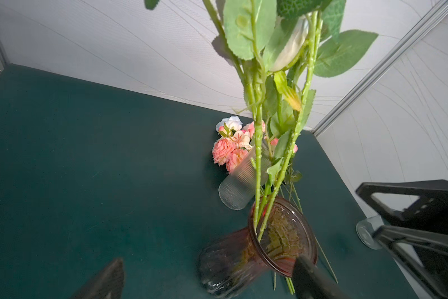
Could you work out how far sideways the hand needs to shift to line up with the vase seen at [237, 257] in cm? Format: JSON Positive means right.
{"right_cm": 4.4}
Estimate how much forward motion is left before the fingertips draw even with the vase seen at [237, 257]. Measure in cm. Format: JSON
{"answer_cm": 12.6}
Current distance from fingertips to the coral bloom seen at [223, 148] in cm? Format: JSON
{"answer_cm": 42.7}
